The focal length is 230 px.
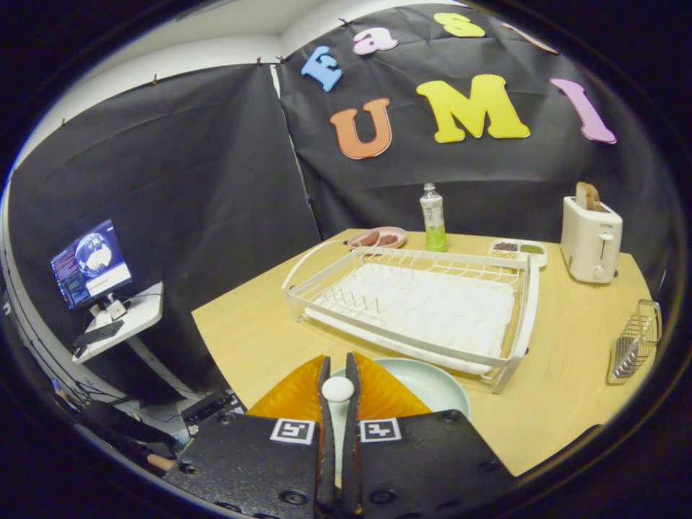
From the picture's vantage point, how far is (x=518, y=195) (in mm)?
583

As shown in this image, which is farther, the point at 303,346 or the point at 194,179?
the point at 194,179

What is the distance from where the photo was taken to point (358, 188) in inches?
38.56

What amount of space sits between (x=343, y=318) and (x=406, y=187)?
2.339 ft

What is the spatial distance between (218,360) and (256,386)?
12.3 cm

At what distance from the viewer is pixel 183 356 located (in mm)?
770

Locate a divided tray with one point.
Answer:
(518, 250)

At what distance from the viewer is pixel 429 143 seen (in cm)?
70.9

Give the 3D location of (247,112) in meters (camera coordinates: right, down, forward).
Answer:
(-0.452, -0.791, 0.792)

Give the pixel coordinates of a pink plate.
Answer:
[378,238]

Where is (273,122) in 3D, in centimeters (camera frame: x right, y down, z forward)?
(-34.8, -77.0, 90.2)

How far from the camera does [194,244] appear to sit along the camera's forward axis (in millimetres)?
795

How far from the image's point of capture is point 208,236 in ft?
2.718

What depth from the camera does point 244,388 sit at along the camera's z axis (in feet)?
0.904

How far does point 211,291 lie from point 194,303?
101 millimetres

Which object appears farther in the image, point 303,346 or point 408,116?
point 408,116

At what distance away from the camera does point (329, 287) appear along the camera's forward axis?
1.748 ft

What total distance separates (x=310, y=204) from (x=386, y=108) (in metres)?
0.672

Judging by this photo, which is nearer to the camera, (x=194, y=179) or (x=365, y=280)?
(x=365, y=280)
